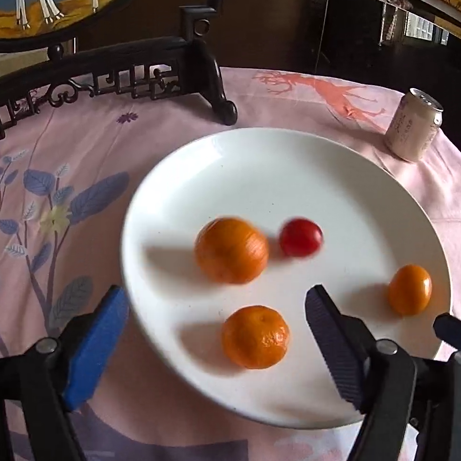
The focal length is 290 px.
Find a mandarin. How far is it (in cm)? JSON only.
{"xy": [254, 337], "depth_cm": 14.0}
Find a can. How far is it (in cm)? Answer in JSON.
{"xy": [413, 130], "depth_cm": 30.1}
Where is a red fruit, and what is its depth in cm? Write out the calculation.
Pixel: (301, 237)
Endpoints: (278, 238), (323, 238)
Size in the image = 323 − 278 = 45 px
True size ≈ 3.3 cm
Distance from the camera = focal length × true size ÷ size in the image = 290 × 3.3 ÷ 45 = 21.3 cm
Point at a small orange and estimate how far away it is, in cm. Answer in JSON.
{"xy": [410, 289], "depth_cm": 16.7}
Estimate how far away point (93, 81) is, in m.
0.299
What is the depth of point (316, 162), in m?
0.273
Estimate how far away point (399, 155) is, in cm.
33.4
